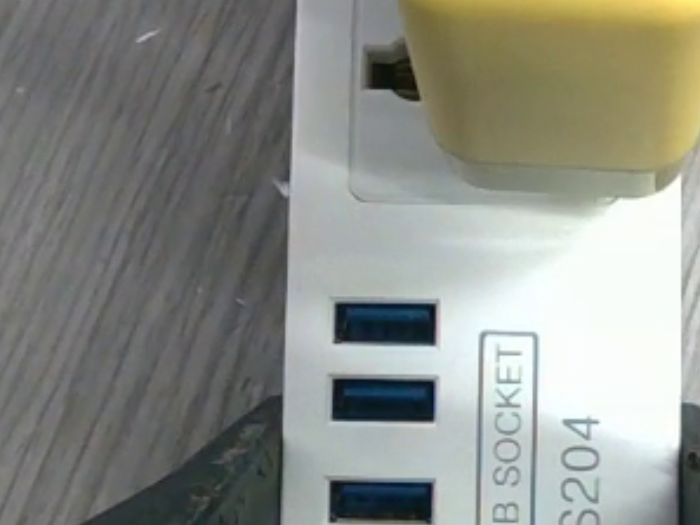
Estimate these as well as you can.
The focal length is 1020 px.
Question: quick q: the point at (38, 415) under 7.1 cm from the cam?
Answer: No.

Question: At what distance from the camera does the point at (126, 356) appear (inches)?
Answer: About 6.3 in.

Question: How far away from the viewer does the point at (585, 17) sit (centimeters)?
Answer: About 7.1 cm.

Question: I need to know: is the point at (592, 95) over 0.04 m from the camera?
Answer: Yes.

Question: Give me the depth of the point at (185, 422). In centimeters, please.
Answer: About 15.8 cm.

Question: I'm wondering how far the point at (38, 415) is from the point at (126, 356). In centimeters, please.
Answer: About 1.5 cm.

